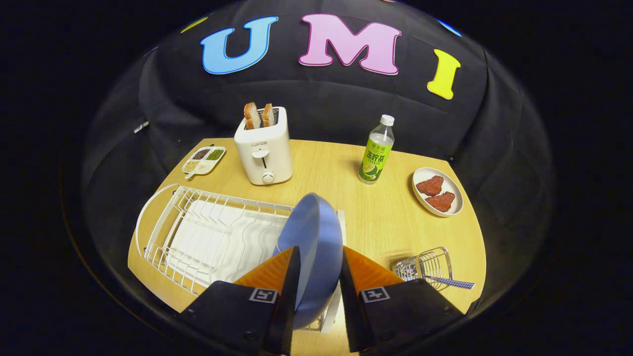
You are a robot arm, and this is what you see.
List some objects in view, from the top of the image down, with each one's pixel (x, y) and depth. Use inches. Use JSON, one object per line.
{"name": "bread slice", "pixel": [268, 115], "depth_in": 13.0}
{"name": "bread slice", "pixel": [253, 120], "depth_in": 13.1}
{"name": "green labeled bottle", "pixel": [381, 139], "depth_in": 12.9}
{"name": "white toaster", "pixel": [265, 153], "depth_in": 12.4}
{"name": "white divided dish", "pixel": [204, 166], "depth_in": 17.2}
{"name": "white bowl", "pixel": [422, 174], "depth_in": 17.8}
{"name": "white dish rack", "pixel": [201, 239], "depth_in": 11.0}

